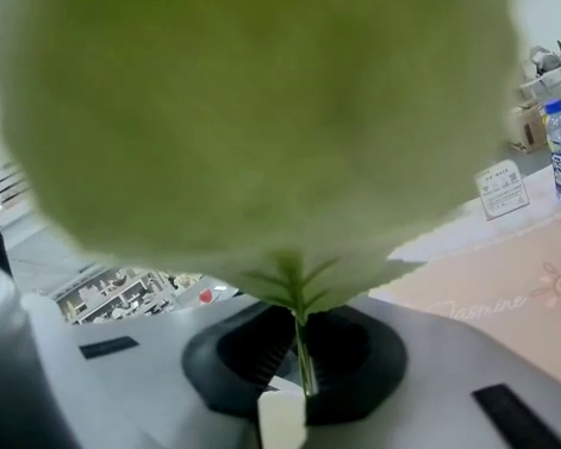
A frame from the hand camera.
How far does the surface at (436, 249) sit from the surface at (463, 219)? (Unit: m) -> 0.129 meters.
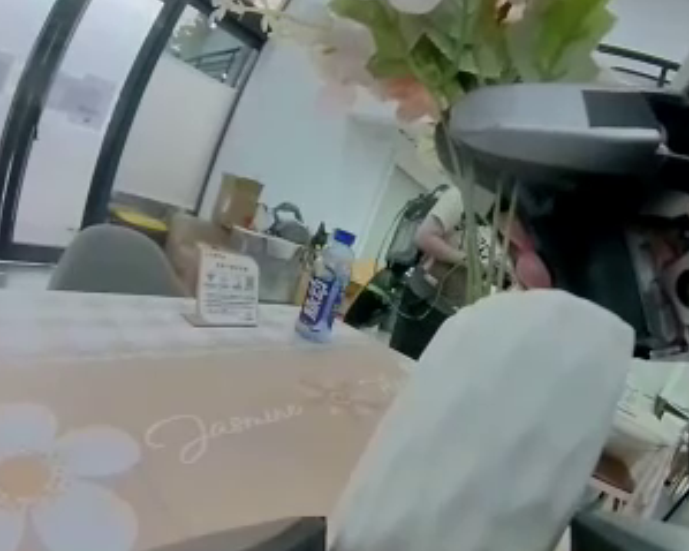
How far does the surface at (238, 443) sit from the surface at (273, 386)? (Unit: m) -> 0.135 meters.
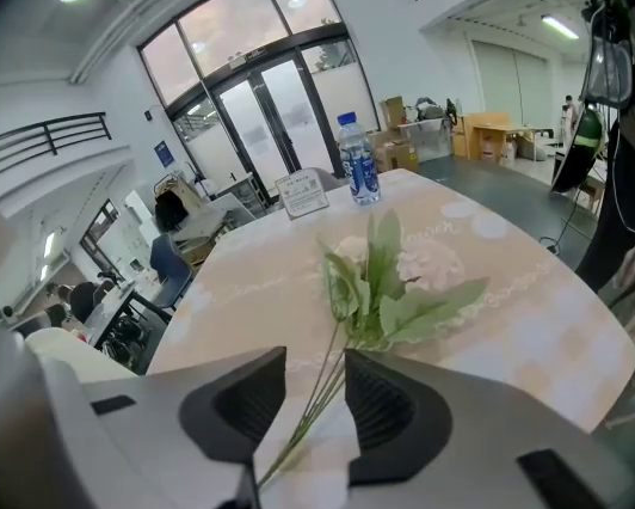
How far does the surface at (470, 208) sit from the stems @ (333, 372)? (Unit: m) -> 0.367 meters.
